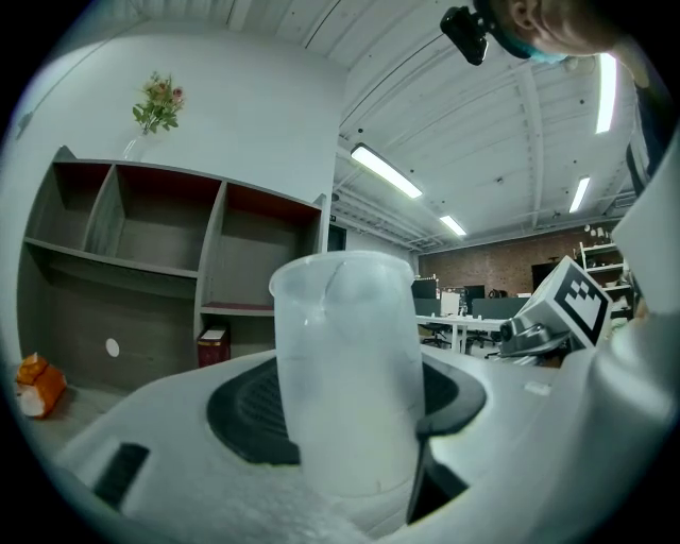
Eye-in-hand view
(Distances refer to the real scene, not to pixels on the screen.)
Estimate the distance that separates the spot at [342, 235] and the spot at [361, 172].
1.64 metres
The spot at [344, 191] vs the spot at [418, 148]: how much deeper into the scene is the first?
0.96 metres
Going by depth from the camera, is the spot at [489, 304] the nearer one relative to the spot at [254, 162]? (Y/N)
N
